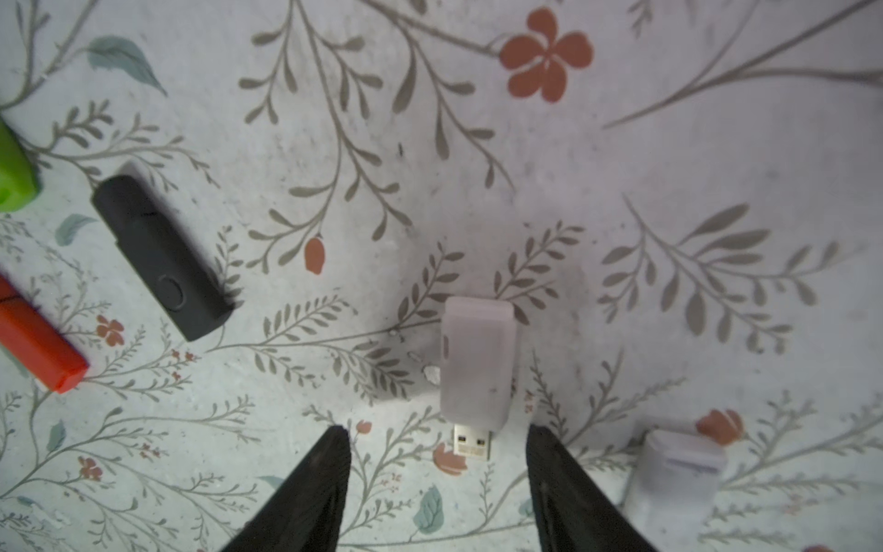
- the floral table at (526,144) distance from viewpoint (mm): 77
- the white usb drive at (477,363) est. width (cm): 2
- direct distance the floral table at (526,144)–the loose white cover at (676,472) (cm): 9
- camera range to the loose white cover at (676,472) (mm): 84
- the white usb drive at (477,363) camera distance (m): 0.09
